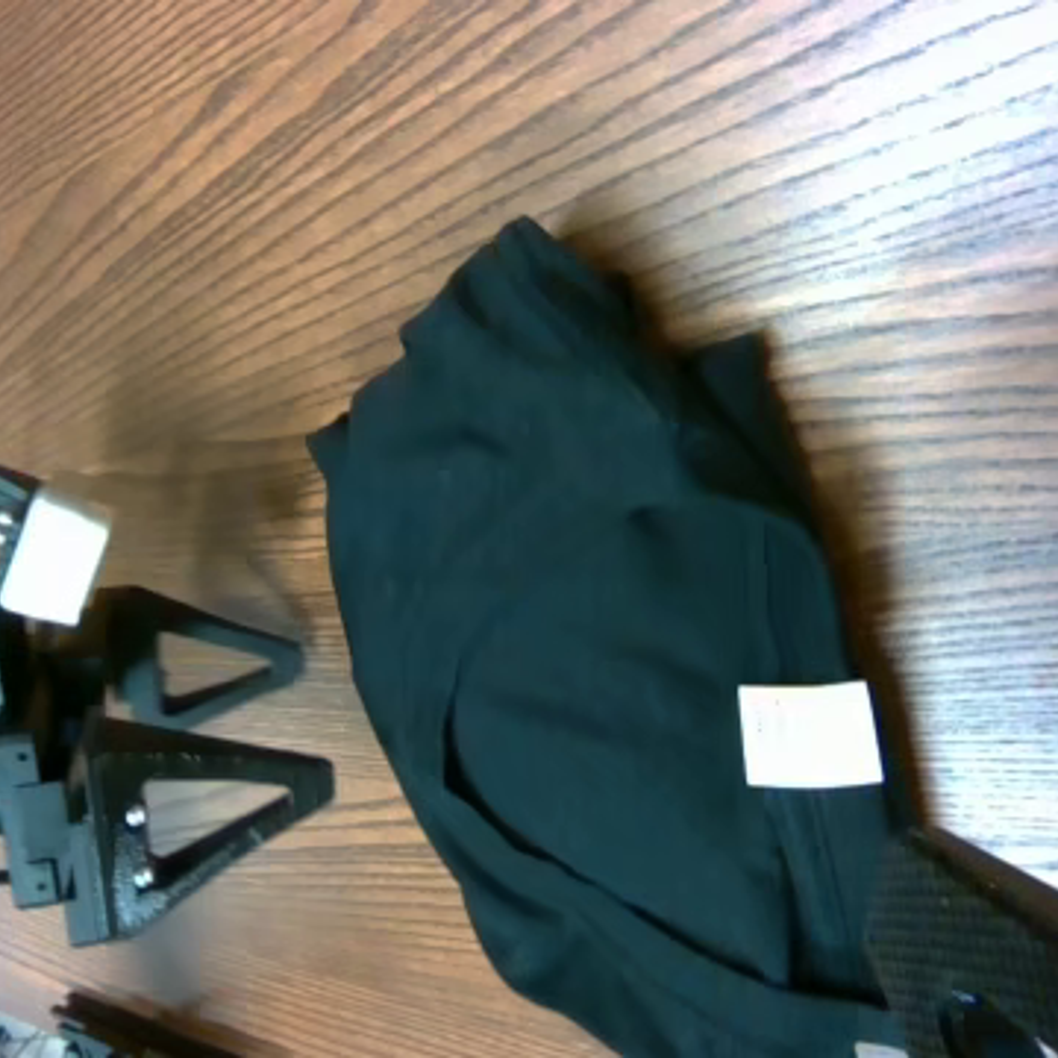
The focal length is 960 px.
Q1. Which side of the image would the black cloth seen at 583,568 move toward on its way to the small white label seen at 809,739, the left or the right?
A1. right

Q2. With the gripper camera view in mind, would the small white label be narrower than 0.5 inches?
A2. no

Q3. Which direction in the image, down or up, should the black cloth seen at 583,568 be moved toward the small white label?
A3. down

